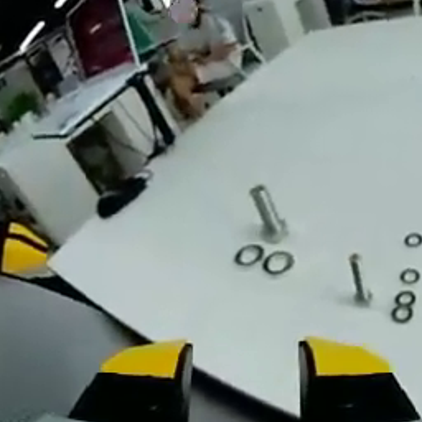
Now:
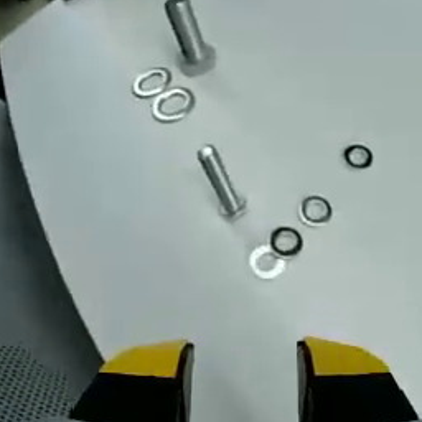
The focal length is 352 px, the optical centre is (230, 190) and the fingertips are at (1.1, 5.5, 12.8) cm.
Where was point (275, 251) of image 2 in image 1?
[398, 320]
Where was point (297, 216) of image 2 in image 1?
[401, 287]
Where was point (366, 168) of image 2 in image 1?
[421, 246]
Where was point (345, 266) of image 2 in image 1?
out of view
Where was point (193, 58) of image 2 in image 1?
[275, 230]
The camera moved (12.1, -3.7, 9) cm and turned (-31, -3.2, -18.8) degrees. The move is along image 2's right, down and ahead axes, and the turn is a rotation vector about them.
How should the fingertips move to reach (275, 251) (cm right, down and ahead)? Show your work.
In image 1: (398, 320)
Lens distortion: too large to triangulate
Depth ≈ 19.1 cm
Right of the camera = (x − centre x) × depth / focal length = (275 − 230) × 19.1 / 352 = 2.4 cm
Down from the camera = (y − centre y) × depth / focal length = (251 − 190) × 19.1 / 352 = 3.3 cm
From the fingertips = (right, down, depth) − fingertips = (2.4, 3.3, 19.1) − (1.1, 5.5, 12.8) = (1.3, -2.2, 6.3) cm
Between the fingers? no
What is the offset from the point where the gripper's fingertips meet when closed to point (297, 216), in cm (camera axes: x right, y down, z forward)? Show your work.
In image 1: (401, 287)
Lens distortion: too large to triangulate
Depth ≈ 19.9 cm
Right of the camera = (x − centre x) × depth / focal length = (297 − 230) × 19.9 / 352 = 3.8 cm
Down from the camera = (y − centre y) × depth / focal length = (216 − 190) × 19.9 / 352 = 1.5 cm
From the fingertips = (right, down, depth) − fingertips = (3.8, 1.5, 19.9) − (1.1, 5.5, 12.8) = (2.7, -4.0, 7.1) cm
Between the fingers? no
